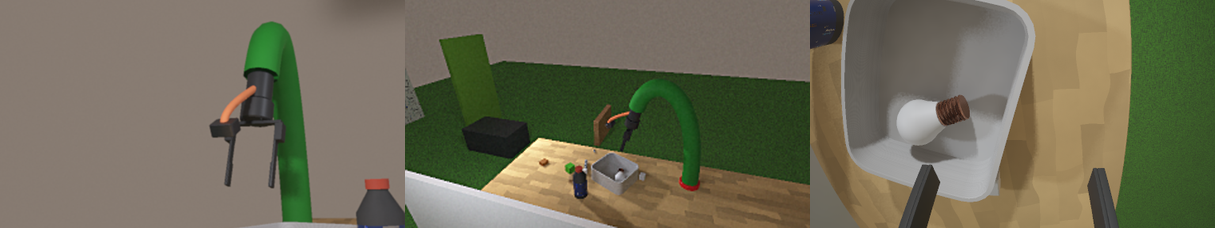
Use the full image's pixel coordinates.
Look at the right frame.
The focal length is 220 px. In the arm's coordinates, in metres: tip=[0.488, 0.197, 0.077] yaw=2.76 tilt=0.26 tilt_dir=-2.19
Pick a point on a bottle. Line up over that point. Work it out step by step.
Bottle: pixel (811, 27)
Spot straight below the gripper: (1013, 94)
Error right in the image ≈ -0.208 m
Error up in the image ≈ 0.105 m
Image right, in the arm's axes = (cos(yaw), sin(yaw)) = (cos(2.76), sin(2.76)) = (-0.928, 0.372)
Image up, in the arm's axes = (-sin(yaw), cos(yaw)) = (-0.372, -0.928)
Move = error right × image right + error up × image up = -0.208 × (-0.928, 0.372) + 0.105 × (-0.372, -0.928) = (0.154, -0.175) m
Goal = tip + move = (0.488, 0.197) + (0.154, -0.175) = (0.642, 0.022) m
Distance to move = √(0.154² + (-0.175)²) = 0.233 m
Lined up before the move (within 0.02 m)? 0.233 ≥ 0.02, so no
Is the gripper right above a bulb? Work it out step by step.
Bulb: pixel (930, 118)
Spot straight below the gripper: (1013, 94)
Error right in the image ≈ -0.080 m
Error up in the image ≈ -0.007 m
Image right, in the arm's axes = (cos(yaw), sin(yaw)) = (cos(2.76), sin(2.76)) = (-0.928, 0.372)
Image up, in the arm's axes = (-sin(yaw), cos(yaw)) = (-0.372, -0.928)
Move = error right × image right + error up × image up = -0.080 × (-0.928, 0.372) + (-0.007) × (-0.372, -0.928) = (0.077, -0.023) m
Goal = tip + move = (0.488, 0.197) + (0.077, -0.023) = (0.565, 0.174) m
Distance to move = √(0.077² + (-0.023)²) = 0.080 m
Lined up (within 0.02 m)? 0.080 ≥ 0.02, so no
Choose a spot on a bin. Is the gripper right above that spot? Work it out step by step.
Bin: pixel (932, 67)
Spot straight below the gripper: (1013, 94)
Error right in the image ≈ -0.086 m
Error up in the image ≈ 0.034 m
Image right, in the arm's axes = (cos(yaw), sin(yaw)) = (cos(2.76), sin(2.76)) = (-0.928, 0.372)
Image up, in the arm's axes = (-sin(yaw), cos(yaw)) = (-0.372, -0.928)
Move = error right × image right + error up × image up = -0.086 × (-0.928, 0.372) + 0.034 × (-0.372, -0.928) = (0.067, -0.064) m
Goal = tip + move = (0.488, 0.197) + (0.067, -0.064) = (0.555, 0.133) m
Distance to move = √(0.067² + (-0.064)²) = 0.093 m
Lined up (within 0.02 m)? 0.093 ≥ 0.02, so no
